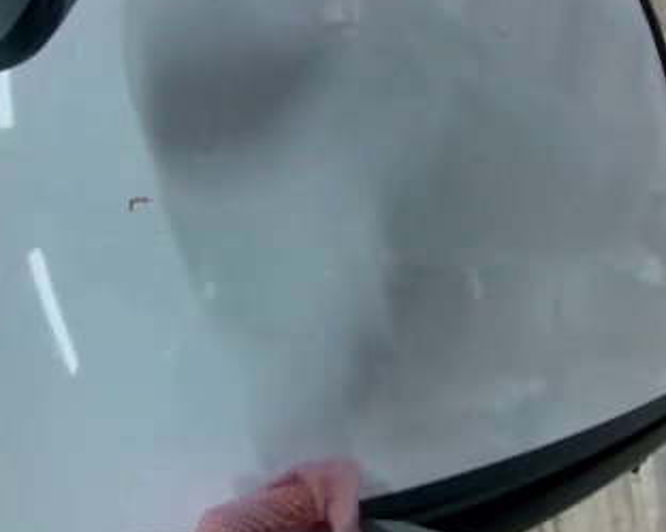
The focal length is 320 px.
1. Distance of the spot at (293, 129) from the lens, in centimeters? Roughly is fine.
12
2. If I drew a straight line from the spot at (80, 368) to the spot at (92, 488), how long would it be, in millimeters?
44
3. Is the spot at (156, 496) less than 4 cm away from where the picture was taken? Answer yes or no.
No
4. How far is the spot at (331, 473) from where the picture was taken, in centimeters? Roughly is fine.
10
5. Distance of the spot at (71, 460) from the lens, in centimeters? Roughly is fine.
8
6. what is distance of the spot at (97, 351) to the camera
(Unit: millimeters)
84
